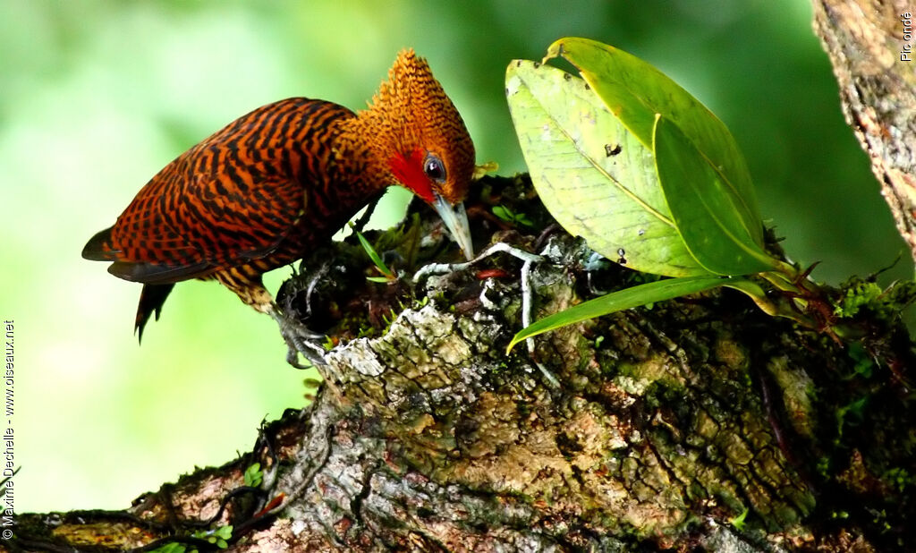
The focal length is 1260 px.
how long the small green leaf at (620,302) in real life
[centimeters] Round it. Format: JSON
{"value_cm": 9}
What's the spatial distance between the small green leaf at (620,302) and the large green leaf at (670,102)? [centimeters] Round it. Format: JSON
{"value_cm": 9}
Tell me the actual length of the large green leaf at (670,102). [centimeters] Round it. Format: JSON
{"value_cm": 11}
